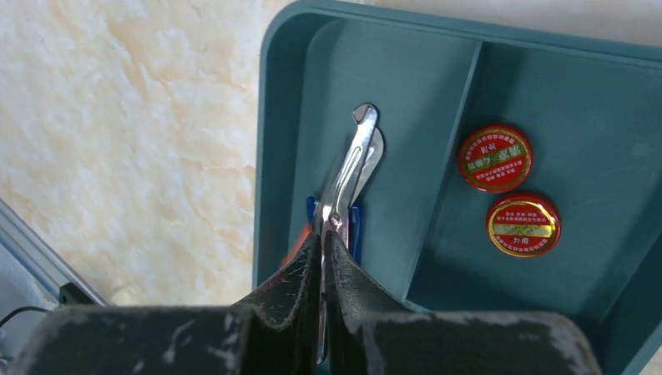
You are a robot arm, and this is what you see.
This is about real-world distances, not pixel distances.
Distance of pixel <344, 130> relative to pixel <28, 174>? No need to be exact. Best guess: 336 millimetres.
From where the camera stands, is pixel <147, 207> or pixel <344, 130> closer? Pixel <344, 130> is the nearer one.
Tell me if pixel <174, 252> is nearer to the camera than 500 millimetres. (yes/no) yes
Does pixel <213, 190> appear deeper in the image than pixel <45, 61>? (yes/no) no
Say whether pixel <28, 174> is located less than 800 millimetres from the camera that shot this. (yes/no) yes
